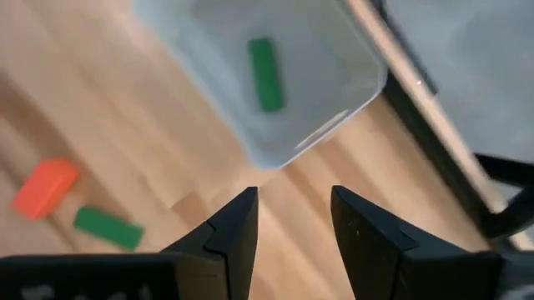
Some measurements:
Q: To shove the green block near x=95, y=222 toward the middle of the image, which side of it do you press on, right or left?
Options: left | right
A: left
Q: To tow the green block near x=95, y=222 further from the centre of the photo, which side of it should the rope be tied to, left or right?
Options: right | left
A: left
